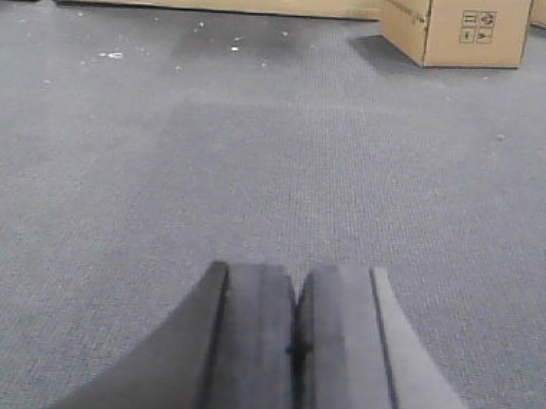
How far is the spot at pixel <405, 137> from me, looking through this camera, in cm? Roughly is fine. 56 centimetres
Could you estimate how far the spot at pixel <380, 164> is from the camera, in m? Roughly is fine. 0.51 metres
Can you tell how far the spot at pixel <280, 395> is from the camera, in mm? 89 millimetres
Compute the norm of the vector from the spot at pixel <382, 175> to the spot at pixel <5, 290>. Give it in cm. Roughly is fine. 26 centimetres
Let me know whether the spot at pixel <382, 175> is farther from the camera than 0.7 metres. no
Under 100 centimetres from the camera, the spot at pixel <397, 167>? yes
